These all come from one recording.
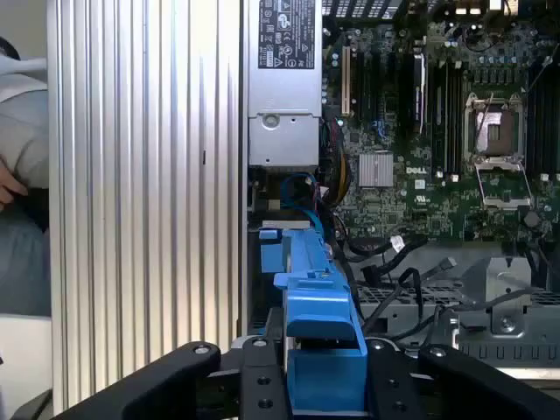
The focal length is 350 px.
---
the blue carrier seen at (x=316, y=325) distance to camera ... 10.2 cm.
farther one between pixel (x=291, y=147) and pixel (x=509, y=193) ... Pixel (x=509, y=193).
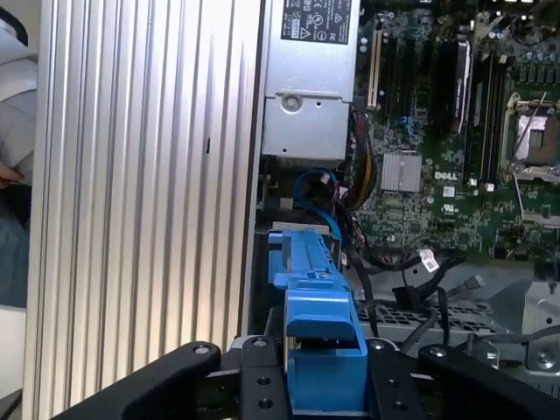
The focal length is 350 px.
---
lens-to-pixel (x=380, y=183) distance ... 39.9 cm.
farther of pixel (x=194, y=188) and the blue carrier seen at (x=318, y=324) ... Pixel (x=194, y=188).
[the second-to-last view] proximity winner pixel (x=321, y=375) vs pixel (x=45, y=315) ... Pixel (x=321, y=375).
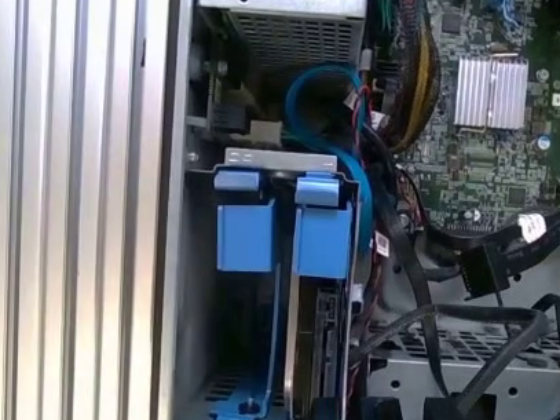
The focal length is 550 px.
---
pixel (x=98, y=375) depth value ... 39.5 cm.
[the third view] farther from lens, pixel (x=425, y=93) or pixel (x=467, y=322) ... Pixel (x=467, y=322).
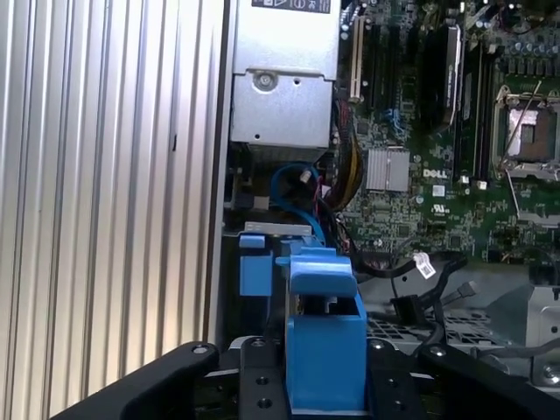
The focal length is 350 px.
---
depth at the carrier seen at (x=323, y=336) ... 10.1 cm.
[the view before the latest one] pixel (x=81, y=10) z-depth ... 39.6 cm.
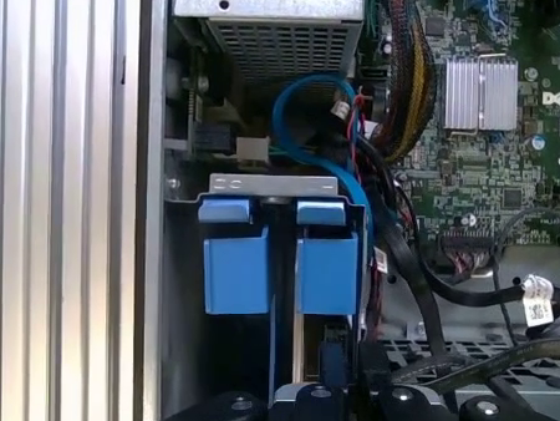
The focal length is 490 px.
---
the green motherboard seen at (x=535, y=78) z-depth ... 29.4 cm.
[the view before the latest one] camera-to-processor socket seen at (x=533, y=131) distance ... 37.1 cm.
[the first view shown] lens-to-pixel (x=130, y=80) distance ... 48.2 cm.
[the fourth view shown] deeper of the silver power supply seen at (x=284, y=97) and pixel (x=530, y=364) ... Pixel (x=530, y=364).
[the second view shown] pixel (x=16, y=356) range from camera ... 56.0 cm.
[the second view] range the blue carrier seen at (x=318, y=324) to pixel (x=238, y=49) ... 41.0 cm.
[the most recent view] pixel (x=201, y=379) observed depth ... 23.8 cm.
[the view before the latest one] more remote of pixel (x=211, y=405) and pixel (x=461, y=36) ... Pixel (x=461, y=36).
